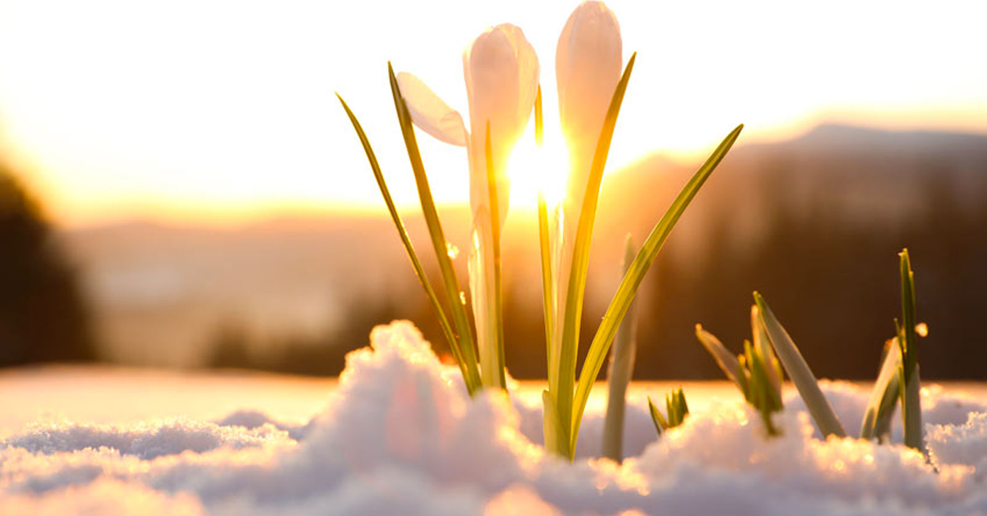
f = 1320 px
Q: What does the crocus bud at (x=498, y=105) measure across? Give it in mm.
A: 16 mm
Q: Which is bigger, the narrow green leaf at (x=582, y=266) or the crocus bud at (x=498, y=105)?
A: The narrow green leaf
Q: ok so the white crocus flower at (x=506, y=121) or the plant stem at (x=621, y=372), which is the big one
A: The white crocus flower
